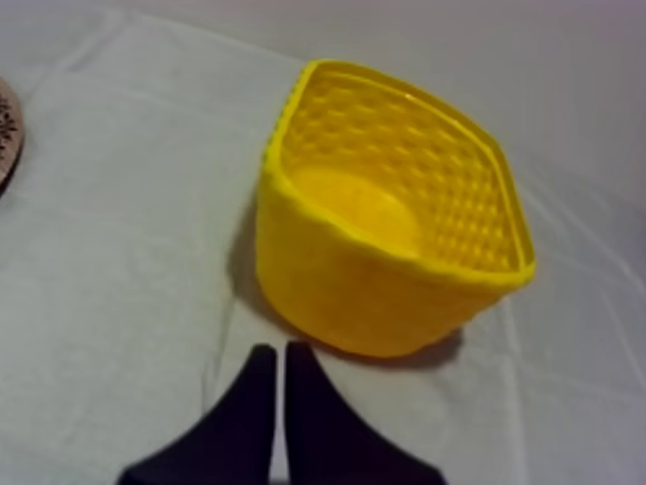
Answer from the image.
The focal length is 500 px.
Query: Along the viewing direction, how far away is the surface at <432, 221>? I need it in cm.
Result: 43.1 centimeters
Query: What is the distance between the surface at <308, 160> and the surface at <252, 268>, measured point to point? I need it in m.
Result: 0.132 meters
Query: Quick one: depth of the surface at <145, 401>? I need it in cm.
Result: 25.5 centimeters
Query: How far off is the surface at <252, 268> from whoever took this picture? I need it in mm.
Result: 351 millimeters
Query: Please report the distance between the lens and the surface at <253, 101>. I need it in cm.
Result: 52.1 centimeters
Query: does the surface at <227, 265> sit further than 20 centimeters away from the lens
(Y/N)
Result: Y
